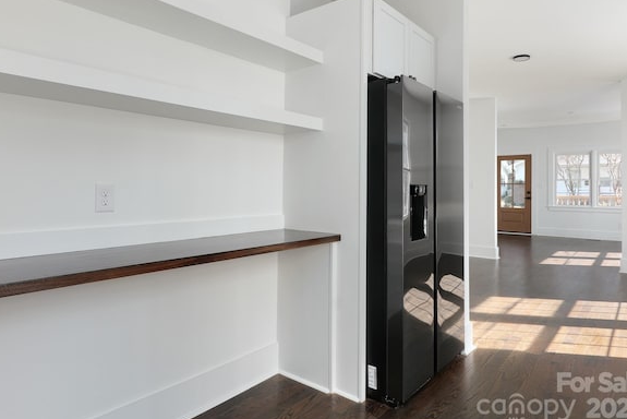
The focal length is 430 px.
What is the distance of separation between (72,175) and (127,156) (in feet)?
0.78

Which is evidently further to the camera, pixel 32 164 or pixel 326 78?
pixel 326 78

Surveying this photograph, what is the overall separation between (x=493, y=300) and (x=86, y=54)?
13.1 feet

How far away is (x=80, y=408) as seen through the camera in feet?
5.66

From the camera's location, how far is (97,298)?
5.80 feet

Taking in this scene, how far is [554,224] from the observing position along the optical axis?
9.53 m

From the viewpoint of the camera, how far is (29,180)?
5.11 feet

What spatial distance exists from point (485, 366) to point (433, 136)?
1.45 m

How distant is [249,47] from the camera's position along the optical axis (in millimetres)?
2108

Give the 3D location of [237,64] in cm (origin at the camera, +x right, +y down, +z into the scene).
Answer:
(-40, -76, 227)

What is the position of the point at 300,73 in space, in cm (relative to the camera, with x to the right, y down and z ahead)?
(-7, -78, 246)

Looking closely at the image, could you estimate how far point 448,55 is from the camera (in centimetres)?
283

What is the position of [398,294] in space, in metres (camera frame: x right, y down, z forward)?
(0.43, 0.43, 2.20)

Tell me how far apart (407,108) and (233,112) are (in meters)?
0.87

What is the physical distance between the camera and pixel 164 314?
6.61 feet

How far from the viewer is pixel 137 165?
1.88 m

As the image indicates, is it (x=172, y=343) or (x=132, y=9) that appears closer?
(x=132, y=9)

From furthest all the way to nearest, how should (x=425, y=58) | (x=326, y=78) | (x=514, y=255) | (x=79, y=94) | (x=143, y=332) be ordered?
(x=514, y=255) > (x=425, y=58) > (x=326, y=78) > (x=143, y=332) > (x=79, y=94)

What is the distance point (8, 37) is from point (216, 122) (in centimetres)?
86

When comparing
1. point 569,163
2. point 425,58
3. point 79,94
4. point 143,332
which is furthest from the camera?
point 569,163

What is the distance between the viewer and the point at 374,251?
2219mm

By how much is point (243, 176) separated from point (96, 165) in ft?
2.54

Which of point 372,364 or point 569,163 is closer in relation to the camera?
point 372,364
